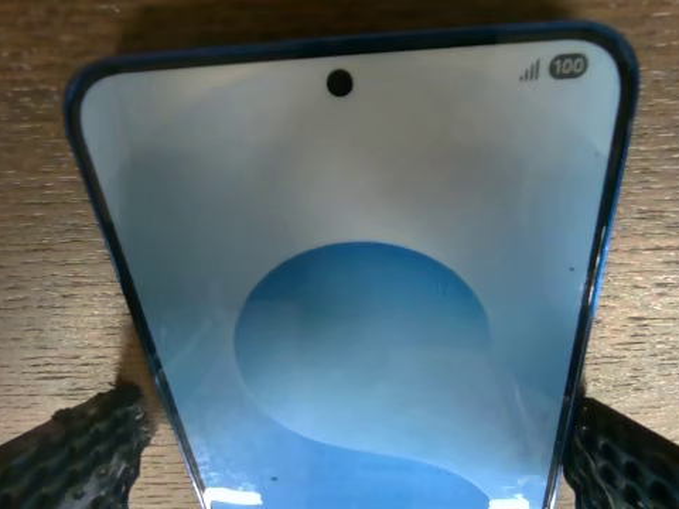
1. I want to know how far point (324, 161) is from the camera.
0.064 m
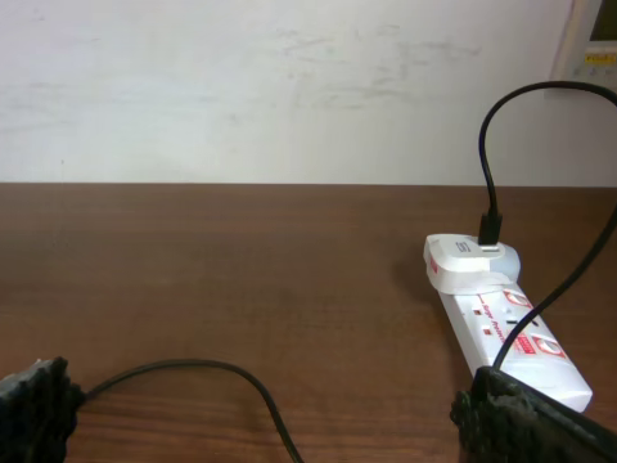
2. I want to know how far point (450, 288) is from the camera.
0.358 m
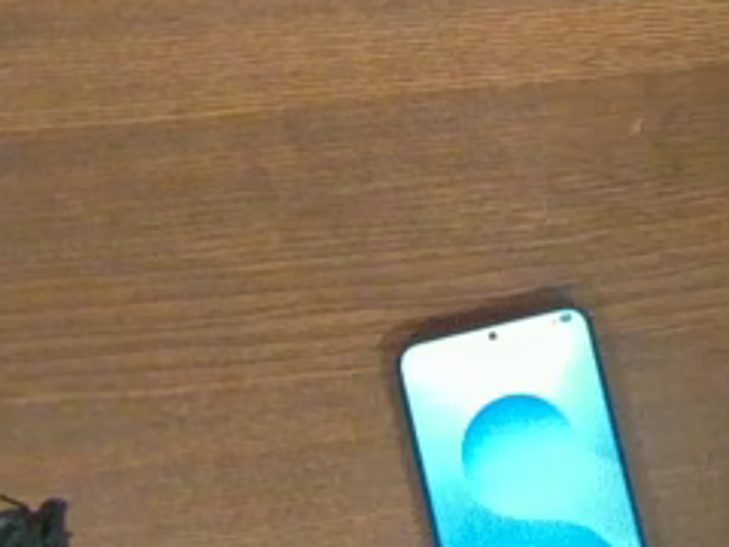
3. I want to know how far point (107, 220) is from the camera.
0.396 m
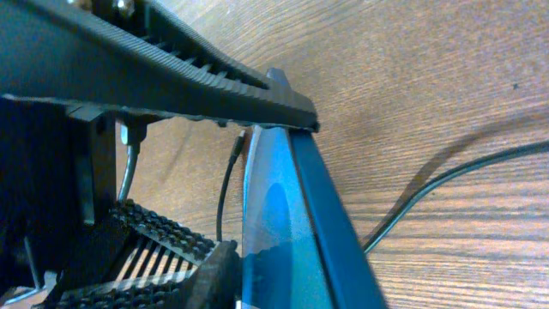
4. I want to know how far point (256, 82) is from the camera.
0.079 m
